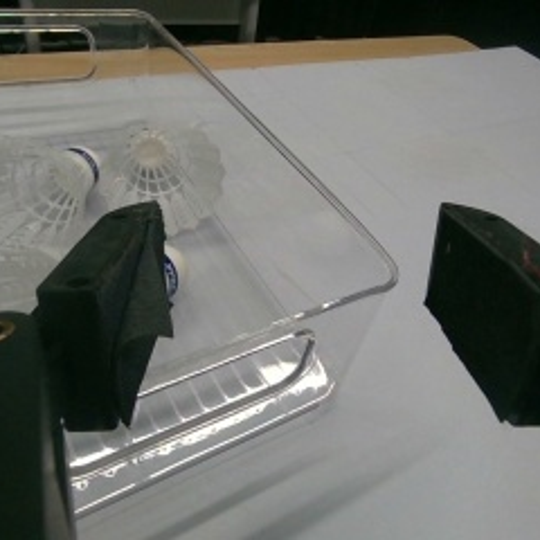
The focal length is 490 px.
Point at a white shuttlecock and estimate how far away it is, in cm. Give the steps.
Pixel: (163, 167)
Edge pixels: (110, 148), (216, 197)
Size in pixels = √((216 - 110)² + (197 - 148)²) = 117 px
Real size ≈ 7.0 cm
Depth = focal length × real size / size in pixels = 490 × 7.0 / 117 = 29.3 cm
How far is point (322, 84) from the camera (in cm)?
46.3
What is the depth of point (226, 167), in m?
0.27
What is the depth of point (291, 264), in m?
0.23
